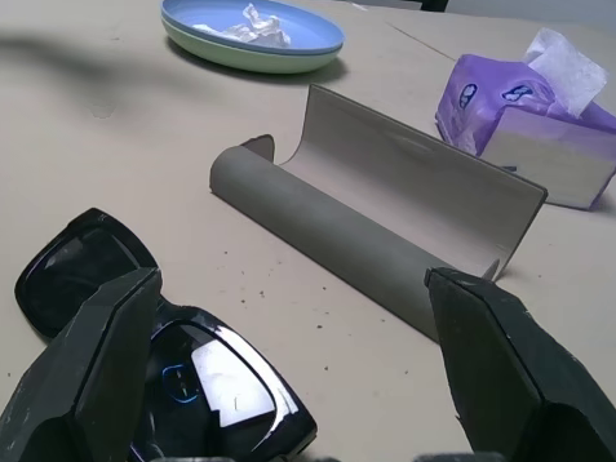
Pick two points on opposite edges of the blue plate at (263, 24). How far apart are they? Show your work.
Real size ≈ 18.8 cm
Edges: (161, 8), (342, 38)
Size in the image = √((342 − 161)² + (38 − 8)²) = 183 px
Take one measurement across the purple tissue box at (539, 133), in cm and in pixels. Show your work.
Real size ≈ 13.9 cm
Edges: (449, 80), (611, 176)
Size in the image = √((611 − 449)² + (176 − 80)²) = 188 px
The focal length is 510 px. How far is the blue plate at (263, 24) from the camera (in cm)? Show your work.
Depth = focal length × real size / size in the image = 510 × 18.8 / 183 = 52.4 cm
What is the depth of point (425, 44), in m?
0.703
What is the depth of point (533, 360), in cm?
8.5
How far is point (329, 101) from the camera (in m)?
0.317
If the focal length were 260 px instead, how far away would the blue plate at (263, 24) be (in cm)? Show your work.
Depth = focal length × real size / size in the image = 260 × 18.8 / 183 = 26.7 cm
